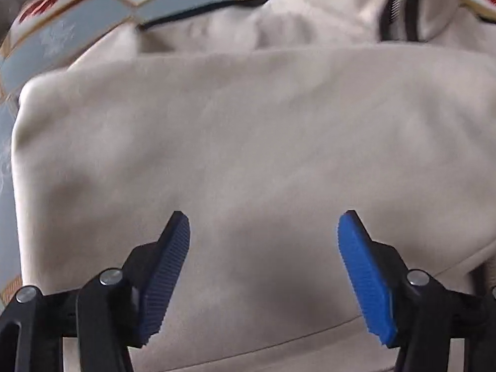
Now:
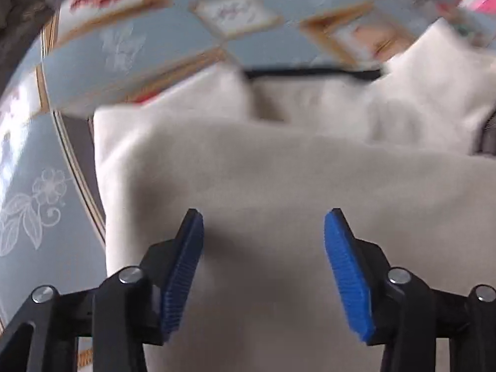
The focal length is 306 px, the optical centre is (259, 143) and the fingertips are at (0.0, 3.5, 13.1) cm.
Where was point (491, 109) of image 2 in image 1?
out of view
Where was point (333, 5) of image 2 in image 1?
out of view
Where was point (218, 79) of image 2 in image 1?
[118, 35]
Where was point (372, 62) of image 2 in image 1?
out of view
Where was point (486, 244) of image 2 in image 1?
[417, 136]
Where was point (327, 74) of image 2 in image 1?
[217, 8]
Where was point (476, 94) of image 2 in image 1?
out of view
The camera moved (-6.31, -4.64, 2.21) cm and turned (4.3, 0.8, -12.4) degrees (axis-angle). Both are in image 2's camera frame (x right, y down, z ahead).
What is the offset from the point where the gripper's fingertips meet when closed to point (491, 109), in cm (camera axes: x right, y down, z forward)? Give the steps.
Same point in image 1: out of view, so can't triangulate
Depth ≈ 18.1 cm
Right of the camera ≈ 17.5 cm
Down from the camera ≈ -2.6 cm
From the fingertips = (right, down, depth) - fingertips = (17.5, -2.6, 18.1) - (0.0, 3.5, 13.1) = (17.5, -6.1, 5.0) cm
Between the fingers? no
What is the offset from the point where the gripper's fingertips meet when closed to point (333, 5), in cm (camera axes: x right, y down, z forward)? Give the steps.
Same point in image 1: out of view, so can't triangulate
Depth ≈ 30.4 cm
Right of the camera ≈ 8.0 cm
Down from the camera ≈ -15.1 cm
From the fingertips = (right, down, depth) - fingertips = (8.0, -15.1, 30.4) - (0.0, 3.5, 13.1) = (8.0, -18.6, 17.3) cm
Between the fingers? no
